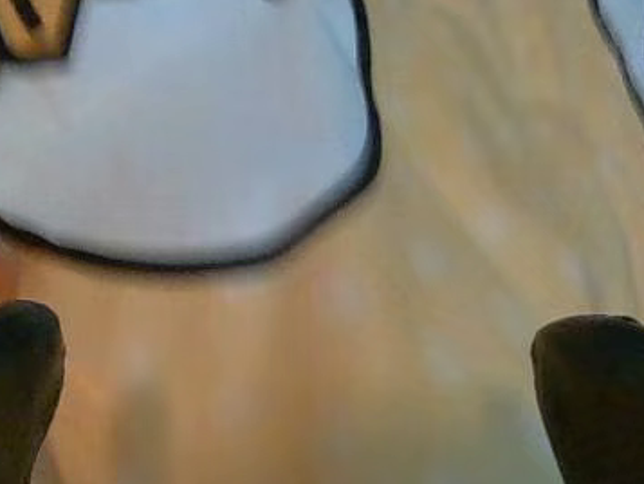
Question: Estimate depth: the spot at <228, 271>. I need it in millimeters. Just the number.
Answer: 197

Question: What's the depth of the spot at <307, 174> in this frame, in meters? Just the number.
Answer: 0.223

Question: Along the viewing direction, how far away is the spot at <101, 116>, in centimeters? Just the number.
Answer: 21.5

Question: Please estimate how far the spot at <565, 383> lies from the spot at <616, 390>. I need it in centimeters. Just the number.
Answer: 1.2

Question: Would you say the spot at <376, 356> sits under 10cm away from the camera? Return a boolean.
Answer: false

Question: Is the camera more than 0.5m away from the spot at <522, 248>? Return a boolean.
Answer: false

